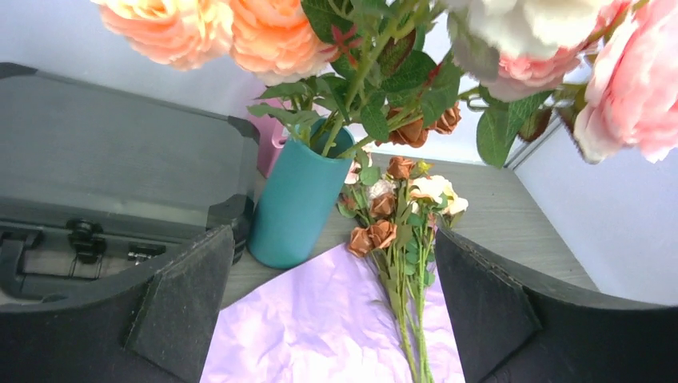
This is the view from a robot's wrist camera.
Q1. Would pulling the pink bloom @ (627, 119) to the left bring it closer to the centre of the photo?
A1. yes

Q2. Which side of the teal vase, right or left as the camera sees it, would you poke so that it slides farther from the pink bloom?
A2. right

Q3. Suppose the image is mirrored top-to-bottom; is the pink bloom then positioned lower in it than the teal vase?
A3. yes

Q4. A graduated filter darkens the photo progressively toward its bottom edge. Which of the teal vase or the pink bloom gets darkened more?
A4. the teal vase

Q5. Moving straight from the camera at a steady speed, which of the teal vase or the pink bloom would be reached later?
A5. the teal vase

